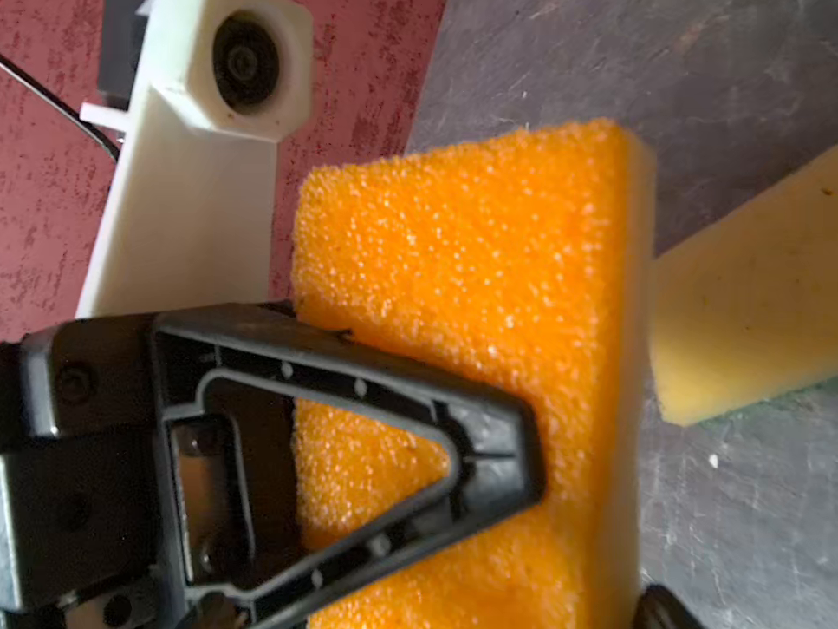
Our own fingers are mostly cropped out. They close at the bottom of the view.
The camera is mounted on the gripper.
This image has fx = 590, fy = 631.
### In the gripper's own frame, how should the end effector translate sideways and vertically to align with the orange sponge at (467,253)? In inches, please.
right: 0.3, then up: 1.9

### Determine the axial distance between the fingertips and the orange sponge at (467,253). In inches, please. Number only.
1.2

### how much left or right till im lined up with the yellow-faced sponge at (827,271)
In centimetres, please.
right: 14.1

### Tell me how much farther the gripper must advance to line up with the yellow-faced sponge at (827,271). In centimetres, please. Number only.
11.9

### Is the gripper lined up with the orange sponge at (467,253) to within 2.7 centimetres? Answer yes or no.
no

